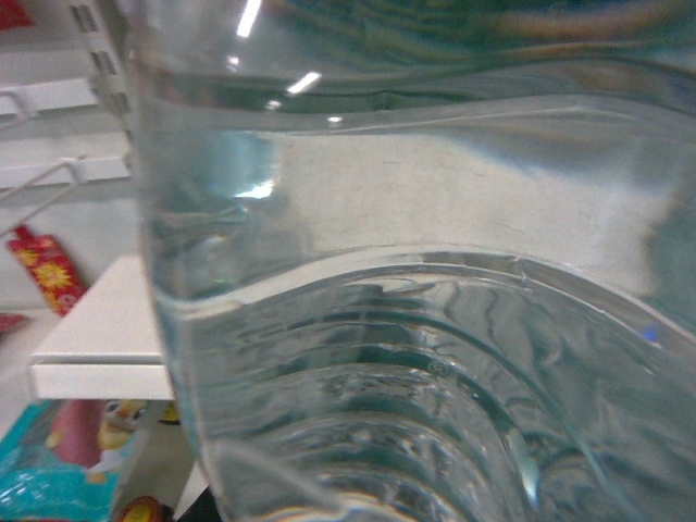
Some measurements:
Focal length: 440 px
[INFO] depth of point <154, 384>: 12.8 in.
[INFO] point <109, 423> z-depth: 20.6 in.
[INFO] lens-to-point <69, 390> distance: 13.4 in.
[INFO] camera-to-point <150, 387> distance: 12.9 in.
[INFO] line length point <38, 417> to point <3, 473>: 3.0 in.
[INFO] point <3, 473> camera depth: 19.6 in.
[INFO] lens-to-point <92, 73> distance: 21.0 in.
